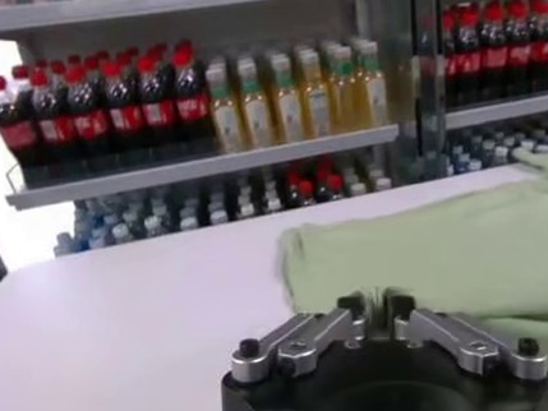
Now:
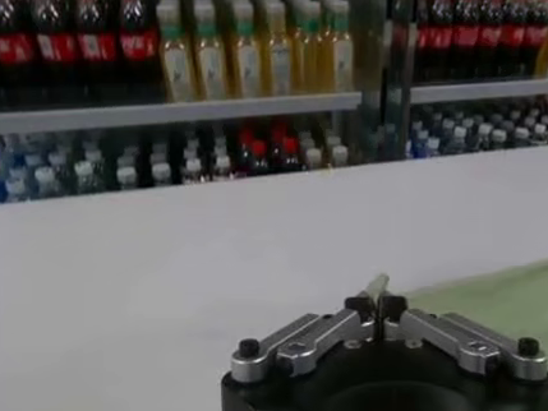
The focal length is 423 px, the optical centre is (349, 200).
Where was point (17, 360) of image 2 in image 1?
[105, 373]
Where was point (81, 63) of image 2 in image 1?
[146, 128]
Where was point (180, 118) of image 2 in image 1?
[233, 167]
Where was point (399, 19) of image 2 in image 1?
[425, 52]
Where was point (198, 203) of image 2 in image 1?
[249, 235]
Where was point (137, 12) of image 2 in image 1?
[189, 78]
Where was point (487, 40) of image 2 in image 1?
[516, 58]
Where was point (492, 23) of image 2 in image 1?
[520, 42]
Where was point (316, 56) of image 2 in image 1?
[351, 96]
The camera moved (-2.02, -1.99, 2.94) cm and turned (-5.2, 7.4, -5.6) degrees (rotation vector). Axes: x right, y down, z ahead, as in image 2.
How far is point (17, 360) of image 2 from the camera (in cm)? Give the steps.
Same point in image 1: (105, 373)
Lens distortion: small
Corrected for the turn = (105, 373) rotated by (5.2, -7.4, 5.6) degrees = (20, 315)
Shift in y = 315 - 360 = -45 px
Pixels from centre = 315 - 200 = 115 px
Depth = (focal length * move down - pixels from centre * move ahead) / shift = (423 * (-1.99) - 115 * 2.94) / (-45) = (-841.77 - 338.1) / (-45) = -1179.87 / (-45) = 26.2 cm
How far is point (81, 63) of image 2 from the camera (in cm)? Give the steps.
Same point in image 1: (146, 128)
Lens distortion: small
Corrected for the turn = (146, 128) rotated by (5.2, -7.4, 5.6) degrees = (79, 56)
Shift in y = 56 - 63 = -7 px, too small to triangulate
Depth ~ 81.8 cm
